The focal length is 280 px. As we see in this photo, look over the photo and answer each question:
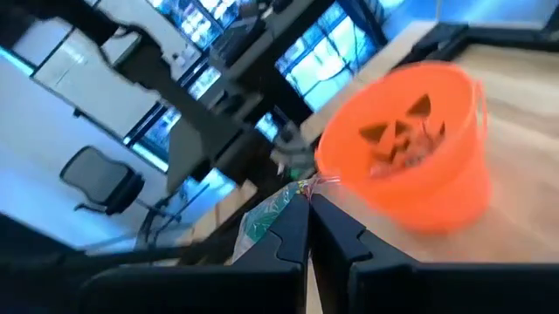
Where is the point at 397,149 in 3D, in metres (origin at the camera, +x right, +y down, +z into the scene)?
(0.139, -0.011, 0.353)

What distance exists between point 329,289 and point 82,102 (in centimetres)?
336.9

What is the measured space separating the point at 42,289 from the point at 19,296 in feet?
0.085

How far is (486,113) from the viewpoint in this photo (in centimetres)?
33.0

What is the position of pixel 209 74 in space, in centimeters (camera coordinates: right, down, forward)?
(-78.9, -86.1, 291.2)

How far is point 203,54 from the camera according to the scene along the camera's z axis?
283.7 cm

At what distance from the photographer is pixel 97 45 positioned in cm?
41.8

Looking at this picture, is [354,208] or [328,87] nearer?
[354,208]

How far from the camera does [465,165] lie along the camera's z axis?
21.7cm

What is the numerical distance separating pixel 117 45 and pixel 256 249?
1.693 feet

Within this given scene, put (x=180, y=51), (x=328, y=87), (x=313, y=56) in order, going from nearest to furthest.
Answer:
(x=328, y=87) → (x=180, y=51) → (x=313, y=56)

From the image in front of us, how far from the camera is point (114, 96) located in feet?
9.199

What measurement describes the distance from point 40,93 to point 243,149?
318.6 cm

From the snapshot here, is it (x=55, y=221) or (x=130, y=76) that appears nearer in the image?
(x=130, y=76)

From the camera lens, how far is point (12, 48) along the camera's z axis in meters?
2.466

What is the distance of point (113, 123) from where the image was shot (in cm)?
288.1

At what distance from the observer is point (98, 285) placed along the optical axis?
0.035 m

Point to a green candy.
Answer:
(265, 217)
